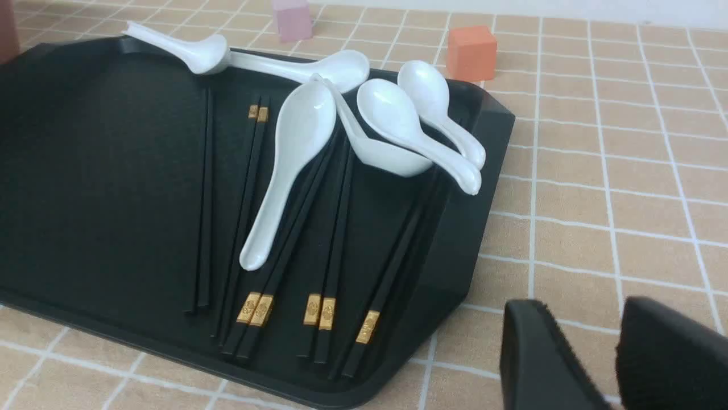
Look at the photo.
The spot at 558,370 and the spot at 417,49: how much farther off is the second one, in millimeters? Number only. 418
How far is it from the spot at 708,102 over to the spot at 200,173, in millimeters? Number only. 427
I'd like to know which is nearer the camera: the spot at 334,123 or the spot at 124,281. spot at 124,281
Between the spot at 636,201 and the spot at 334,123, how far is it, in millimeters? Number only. 223
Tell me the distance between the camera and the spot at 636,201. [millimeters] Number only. 362
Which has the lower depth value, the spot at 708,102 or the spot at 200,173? spot at 200,173
